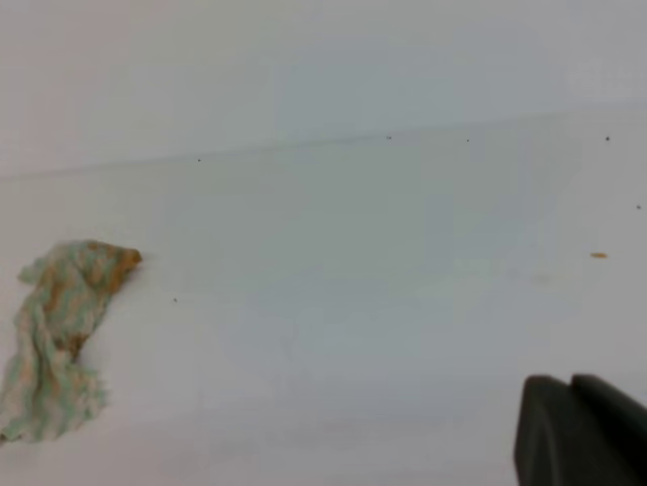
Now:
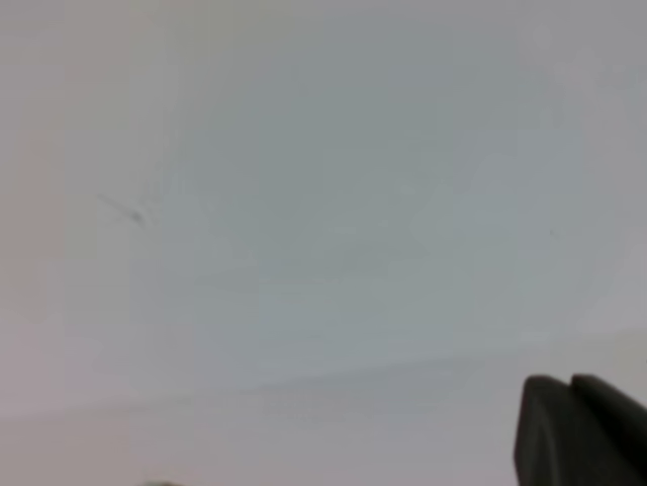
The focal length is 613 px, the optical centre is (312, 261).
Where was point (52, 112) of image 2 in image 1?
out of view
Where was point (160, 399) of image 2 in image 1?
[100, 166]
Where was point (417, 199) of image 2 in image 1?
out of view
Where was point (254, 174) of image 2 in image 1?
out of view
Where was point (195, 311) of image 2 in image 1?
[130, 66]
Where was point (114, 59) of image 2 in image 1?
out of view
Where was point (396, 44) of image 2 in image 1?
out of view
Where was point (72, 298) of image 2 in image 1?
out of view
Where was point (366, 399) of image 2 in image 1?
[321, 165]
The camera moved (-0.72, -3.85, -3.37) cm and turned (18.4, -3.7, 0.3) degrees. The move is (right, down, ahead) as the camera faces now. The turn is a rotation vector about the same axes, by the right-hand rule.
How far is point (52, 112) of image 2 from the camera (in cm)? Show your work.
In image 1: out of view, so can't triangulate
Depth: about 54.0 cm
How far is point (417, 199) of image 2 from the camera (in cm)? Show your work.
In image 1: out of view, so can't triangulate
Depth: about 58.5 cm
